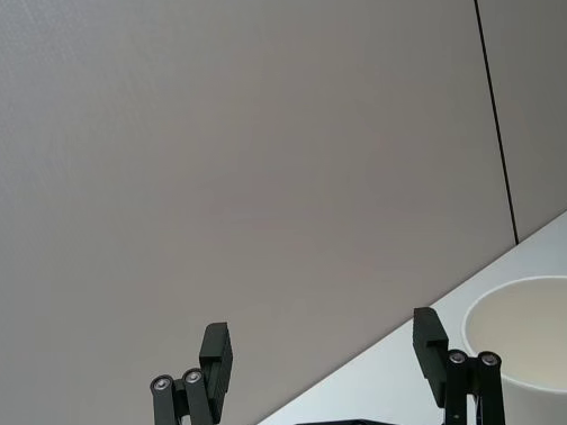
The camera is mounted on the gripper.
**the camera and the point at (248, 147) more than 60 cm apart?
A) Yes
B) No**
B

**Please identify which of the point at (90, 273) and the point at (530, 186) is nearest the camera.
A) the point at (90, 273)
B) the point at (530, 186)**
A

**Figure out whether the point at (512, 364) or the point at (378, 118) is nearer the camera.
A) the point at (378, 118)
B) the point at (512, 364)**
B

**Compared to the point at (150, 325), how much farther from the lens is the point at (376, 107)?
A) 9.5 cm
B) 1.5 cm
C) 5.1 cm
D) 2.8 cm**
C

